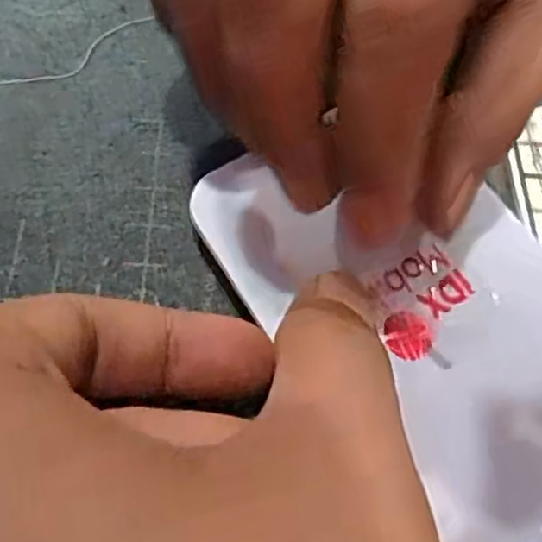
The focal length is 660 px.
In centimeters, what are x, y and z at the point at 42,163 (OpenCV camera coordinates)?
(-5.8, -2.7, 16.0)

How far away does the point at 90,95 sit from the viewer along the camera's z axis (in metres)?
0.169

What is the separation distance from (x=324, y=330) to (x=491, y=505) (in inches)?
1.90

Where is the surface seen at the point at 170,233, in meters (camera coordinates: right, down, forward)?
(-0.024, -0.009, 0.158)

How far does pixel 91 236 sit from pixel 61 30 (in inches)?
2.56

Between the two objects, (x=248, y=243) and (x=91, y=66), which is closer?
(x=248, y=243)

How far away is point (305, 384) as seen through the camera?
0.108 m

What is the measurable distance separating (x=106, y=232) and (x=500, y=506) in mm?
99

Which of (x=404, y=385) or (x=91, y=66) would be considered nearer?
(x=404, y=385)

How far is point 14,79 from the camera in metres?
0.168

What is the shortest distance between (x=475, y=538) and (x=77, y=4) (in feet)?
0.532

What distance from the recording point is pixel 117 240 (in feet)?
0.511

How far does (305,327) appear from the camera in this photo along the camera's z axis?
0.123 m

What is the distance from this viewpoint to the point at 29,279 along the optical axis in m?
0.150

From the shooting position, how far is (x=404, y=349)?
0.146 m

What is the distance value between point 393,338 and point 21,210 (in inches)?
3.58

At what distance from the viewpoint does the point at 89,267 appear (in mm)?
153

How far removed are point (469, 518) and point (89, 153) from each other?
115 millimetres

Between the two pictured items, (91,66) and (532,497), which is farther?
(91,66)

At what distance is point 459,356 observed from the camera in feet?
0.482

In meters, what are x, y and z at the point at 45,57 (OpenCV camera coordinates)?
(-0.063, -0.059, 0.171)
